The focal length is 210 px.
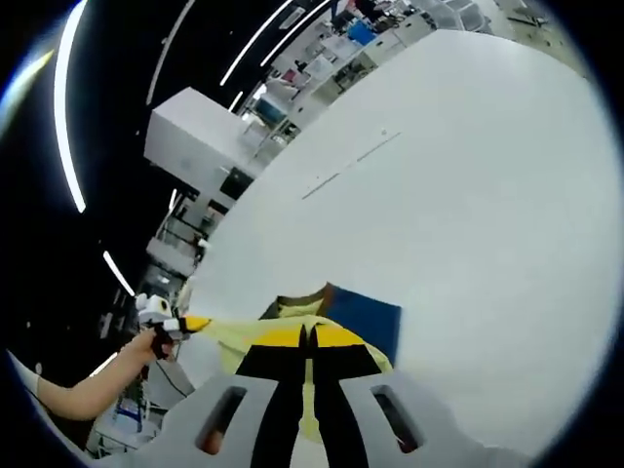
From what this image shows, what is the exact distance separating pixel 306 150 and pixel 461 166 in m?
0.593

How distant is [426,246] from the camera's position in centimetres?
19.9

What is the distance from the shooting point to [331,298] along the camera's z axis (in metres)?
0.263

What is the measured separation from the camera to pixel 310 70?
1.671m

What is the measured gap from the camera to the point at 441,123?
9.76 inches

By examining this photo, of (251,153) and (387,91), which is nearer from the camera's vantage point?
(387,91)

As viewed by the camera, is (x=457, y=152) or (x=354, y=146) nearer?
(x=457, y=152)

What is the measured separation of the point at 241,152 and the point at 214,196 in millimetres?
1003

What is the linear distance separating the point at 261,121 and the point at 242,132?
812 millimetres

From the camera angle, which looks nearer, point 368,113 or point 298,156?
point 368,113

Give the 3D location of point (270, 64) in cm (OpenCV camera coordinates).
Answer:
(-136.5, -620.8, 554.9)

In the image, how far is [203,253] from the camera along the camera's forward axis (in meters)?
1.586

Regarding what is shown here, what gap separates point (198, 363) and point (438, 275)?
2.664ft

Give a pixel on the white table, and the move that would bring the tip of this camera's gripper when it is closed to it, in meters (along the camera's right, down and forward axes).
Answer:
(468, 195), offset (0.167, -0.099, 0.048)

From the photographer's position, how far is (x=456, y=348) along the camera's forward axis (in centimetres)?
12.1

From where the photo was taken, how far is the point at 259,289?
466 mm

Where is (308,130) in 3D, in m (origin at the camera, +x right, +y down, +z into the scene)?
(0.003, -0.479, 0.859)

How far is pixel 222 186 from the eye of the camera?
2.700m
